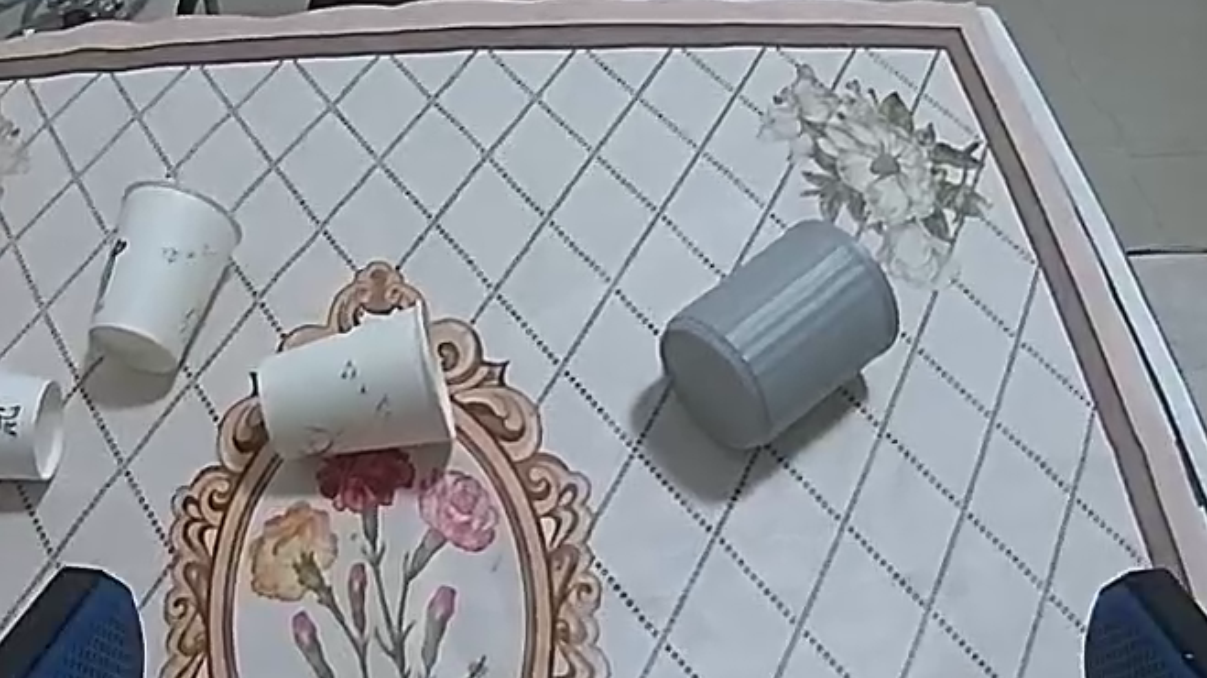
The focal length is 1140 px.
> A horizontal scan of the image sees the grey ribbed cup seen at column 801, row 319 before the white cup seen at column 169, row 237. At which edge, left or right, does the scan finish?
Left.
> After swapping the white cup seen at column 169, row 237 with the grey ribbed cup seen at column 801, row 319, is the white cup seen at column 169, row 237 on the right or left side of the grey ribbed cup seen at column 801, row 319, as seen by the camera?
Right.
